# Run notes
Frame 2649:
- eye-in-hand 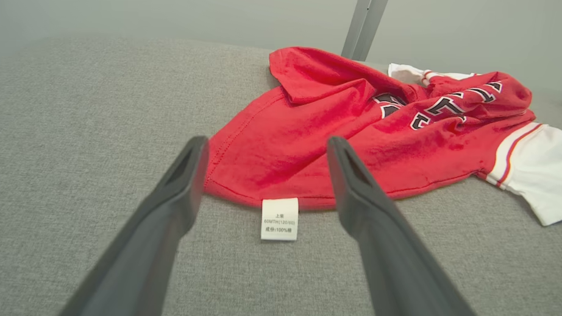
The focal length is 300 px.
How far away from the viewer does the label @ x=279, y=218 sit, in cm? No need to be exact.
21 cm.

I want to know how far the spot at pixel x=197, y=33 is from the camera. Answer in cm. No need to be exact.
72 cm.

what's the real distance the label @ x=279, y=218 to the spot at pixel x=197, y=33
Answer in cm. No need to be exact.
66 cm.

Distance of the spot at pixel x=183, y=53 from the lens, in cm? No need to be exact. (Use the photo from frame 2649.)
40 cm.

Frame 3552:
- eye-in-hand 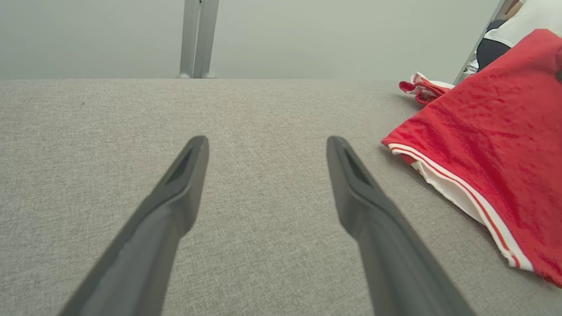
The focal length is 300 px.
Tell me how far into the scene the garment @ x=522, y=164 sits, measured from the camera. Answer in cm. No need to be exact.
29 cm.

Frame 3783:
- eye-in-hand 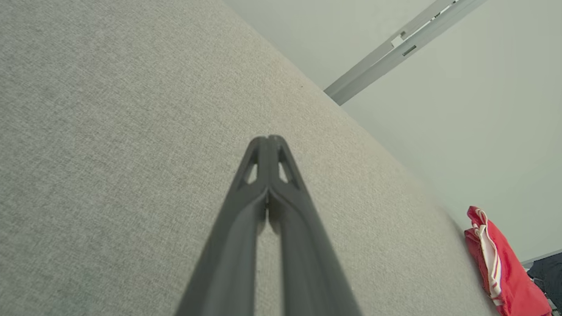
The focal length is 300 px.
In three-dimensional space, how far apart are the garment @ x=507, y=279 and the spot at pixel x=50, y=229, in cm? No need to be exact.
65 cm.

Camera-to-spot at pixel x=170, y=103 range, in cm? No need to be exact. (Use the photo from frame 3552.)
32 cm.

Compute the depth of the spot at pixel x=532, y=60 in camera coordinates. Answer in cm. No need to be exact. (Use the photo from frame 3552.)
30 cm.

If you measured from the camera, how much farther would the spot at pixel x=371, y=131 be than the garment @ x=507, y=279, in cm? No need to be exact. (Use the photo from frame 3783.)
39 cm.

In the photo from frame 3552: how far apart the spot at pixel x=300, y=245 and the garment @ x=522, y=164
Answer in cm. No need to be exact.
23 cm.

